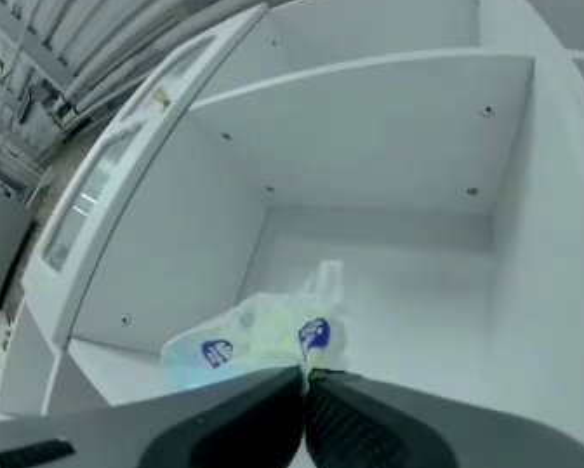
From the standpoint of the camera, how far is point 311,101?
251mm

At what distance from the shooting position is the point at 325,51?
1.535 ft

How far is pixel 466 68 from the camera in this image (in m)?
0.163

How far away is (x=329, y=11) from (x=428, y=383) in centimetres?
60.7

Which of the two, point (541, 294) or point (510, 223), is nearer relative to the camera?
point (541, 294)

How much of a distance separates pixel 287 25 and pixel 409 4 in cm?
23.1

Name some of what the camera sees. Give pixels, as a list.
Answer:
- pack [252,336]

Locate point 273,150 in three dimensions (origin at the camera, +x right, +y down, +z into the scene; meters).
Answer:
(-0.025, -0.112, 0.342)

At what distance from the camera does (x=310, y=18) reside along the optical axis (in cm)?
41.7

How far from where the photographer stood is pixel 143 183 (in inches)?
11.26

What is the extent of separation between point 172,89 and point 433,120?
35.3 cm

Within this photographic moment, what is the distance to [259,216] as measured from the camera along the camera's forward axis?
47.9 centimetres

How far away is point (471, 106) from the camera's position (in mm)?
191

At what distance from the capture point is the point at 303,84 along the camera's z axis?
235mm

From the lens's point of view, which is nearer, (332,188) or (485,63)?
(485,63)

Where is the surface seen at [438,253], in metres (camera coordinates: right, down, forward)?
(0.199, 0.025, 0.326)

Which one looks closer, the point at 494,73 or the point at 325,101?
the point at 494,73

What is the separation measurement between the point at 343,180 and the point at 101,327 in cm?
35.0
